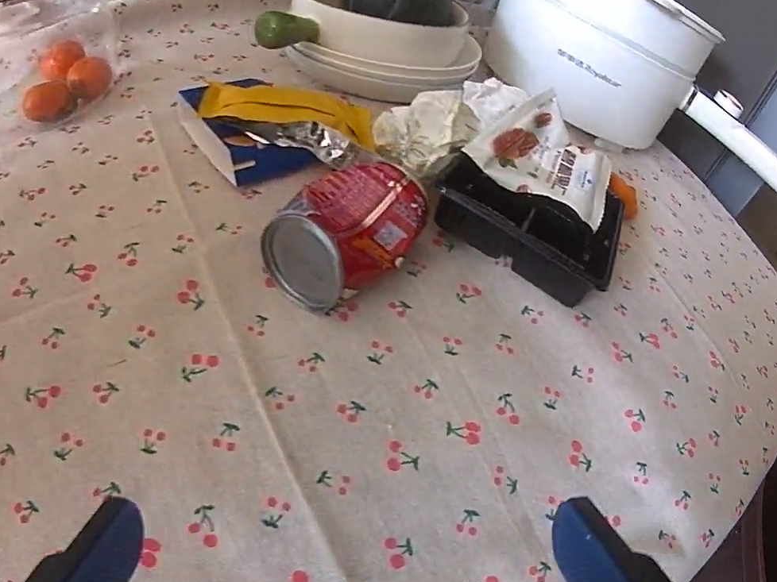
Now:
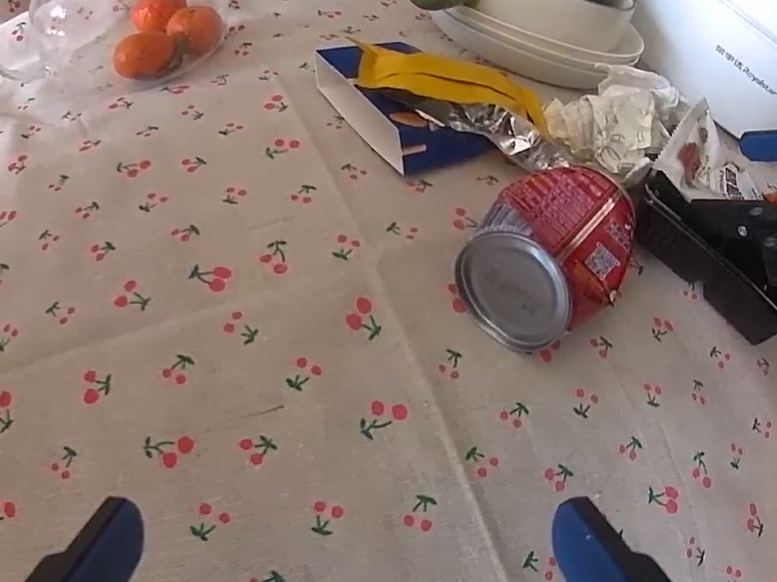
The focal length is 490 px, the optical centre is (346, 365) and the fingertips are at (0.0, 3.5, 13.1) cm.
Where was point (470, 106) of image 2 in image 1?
[294, 125]
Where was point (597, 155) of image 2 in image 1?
[401, 155]
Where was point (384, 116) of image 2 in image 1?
[219, 140]
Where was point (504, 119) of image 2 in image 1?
[320, 133]
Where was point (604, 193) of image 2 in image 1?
[396, 182]
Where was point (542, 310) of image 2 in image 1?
[326, 277]
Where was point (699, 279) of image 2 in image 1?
[503, 250]
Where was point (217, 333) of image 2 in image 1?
[82, 310]
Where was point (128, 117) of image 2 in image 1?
[32, 153]
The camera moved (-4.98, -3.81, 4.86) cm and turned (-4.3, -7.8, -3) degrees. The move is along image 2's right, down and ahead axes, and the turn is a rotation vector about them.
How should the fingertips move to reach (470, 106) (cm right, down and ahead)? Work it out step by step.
In image 1: (294, 125)
Lens distortion: too large to triangulate
Depth by eye ~ 21.4 cm
Right of the camera ~ 6.2 cm
Down from the camera ~ -12.9 cm
Offset = (right, down, depth) - fingertips = (6.2, -12.9, 21.4) - (0.0, 3.5, 13.1) = (6.2, -16.4, 8.3) cm
Would the fingertips close on that exact spot? no
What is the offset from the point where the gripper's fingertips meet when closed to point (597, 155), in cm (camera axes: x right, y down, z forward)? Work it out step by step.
In image 1: (401, 155)
Lens distortion: too large to triangulate
Depth by eye ~ 20.5 cm
Right of the camera ~ 12.5 cm
Down from the camera ~ -10.5 cm
Offset = (right, down, depth) - fingertips = (12.5, -10.5, 20.5) - (0.0, 3.5, 13.1) = (12.5, -14.0, 7.4) cm
Would the fingertips close on that exact spot? no
